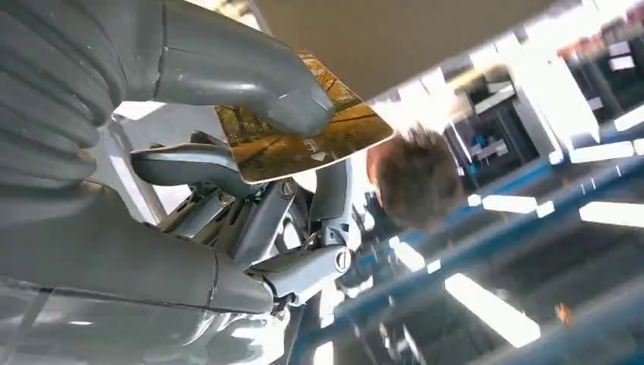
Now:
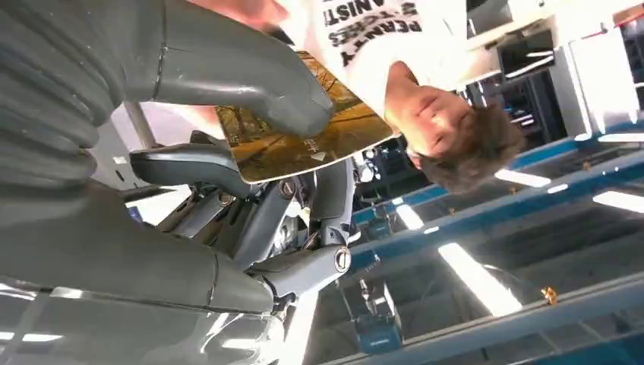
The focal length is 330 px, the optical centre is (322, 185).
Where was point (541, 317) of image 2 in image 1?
[561, 335]
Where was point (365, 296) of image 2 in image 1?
[387, 344]
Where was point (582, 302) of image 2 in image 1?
[596, 315]
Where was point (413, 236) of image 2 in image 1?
[418, 275]
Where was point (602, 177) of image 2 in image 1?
[583, 192]
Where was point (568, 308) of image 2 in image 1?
[584, 323]
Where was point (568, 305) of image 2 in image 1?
[583, 320]
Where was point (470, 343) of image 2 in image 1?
out of view
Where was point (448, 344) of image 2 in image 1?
out of view
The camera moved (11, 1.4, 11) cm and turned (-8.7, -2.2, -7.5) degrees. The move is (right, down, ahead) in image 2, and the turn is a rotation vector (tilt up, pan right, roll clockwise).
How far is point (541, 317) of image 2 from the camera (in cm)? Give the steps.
Same point in image 1: (561, 335)
Lens distortion: small
With the camera's turn undone = (561, 335) rotated by (8.7, 2.2, 7.5) degrees = (547, 310)
Disparity in y = 310 - 317 = -7 px, too small to triangulate
Depth ≈ 205.3 cm
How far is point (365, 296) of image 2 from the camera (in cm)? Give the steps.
Same point in image 1: (387, 344)
Lens distortion: small
With the camera's turn undone = (387, 344) rotated by (8.7, 2.2, 7.5) degrees = (379, 294)
Disparity in x = 379 - 365 = 14 px
Pixels from centre = 379 - 322 = 57 px
Depth = (focal length · move right - pixels from centre · move ahead) / disparity = (330 · 11 - 57 · 11) / 14 = (3630 - 627) / 14 = 3003 / 14 = 214.5 cm
